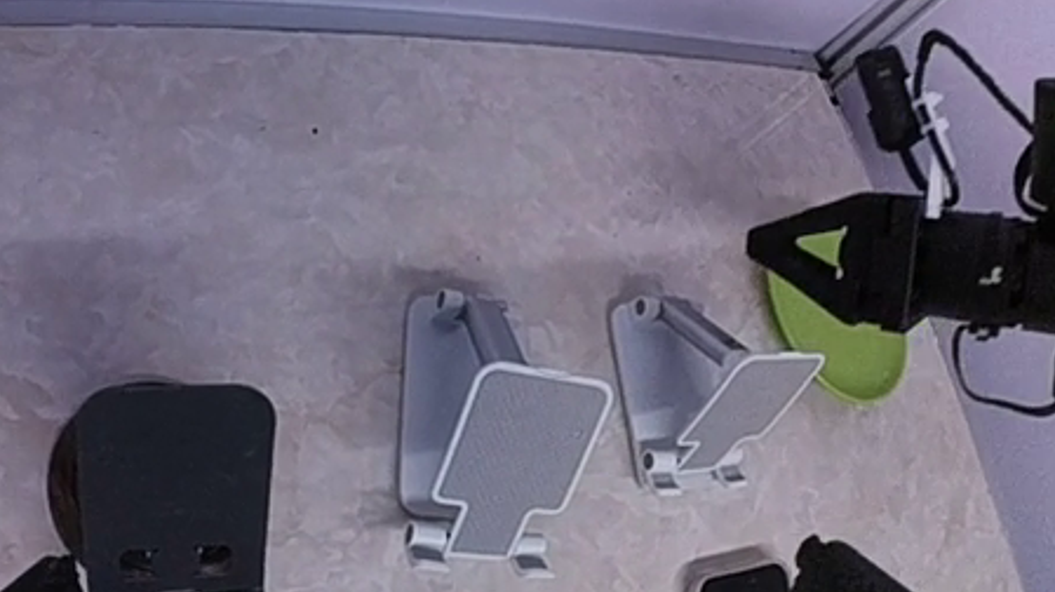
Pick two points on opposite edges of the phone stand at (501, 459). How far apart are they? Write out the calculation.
Actual size ≈ 10.5 cm
Edge pixels: (495, 557), (510, 330)
Size in pixels = √((510 − 495)² + (557 − 330)²) = 227 px
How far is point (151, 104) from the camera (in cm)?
41.4
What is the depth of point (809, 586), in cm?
9.0
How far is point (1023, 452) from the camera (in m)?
0.585
